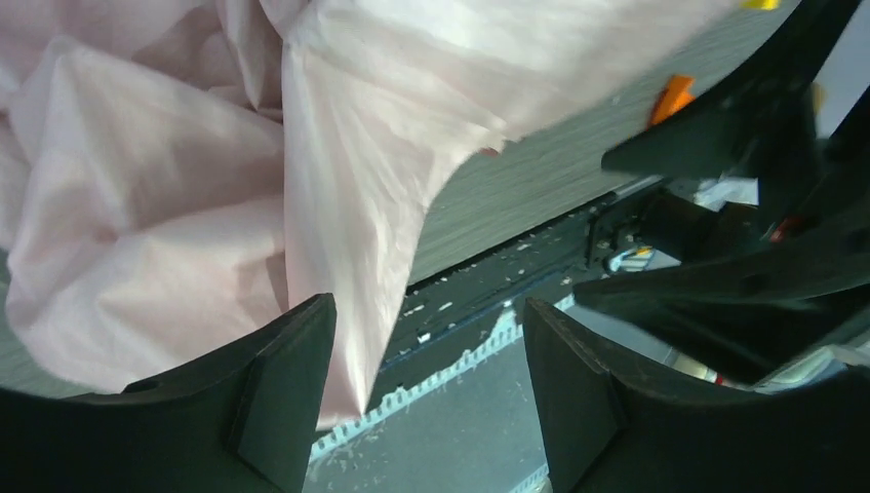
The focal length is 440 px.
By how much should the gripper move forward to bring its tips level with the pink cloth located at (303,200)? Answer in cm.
about 5.2 cm
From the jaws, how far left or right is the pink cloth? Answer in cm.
5.1 cm to the left
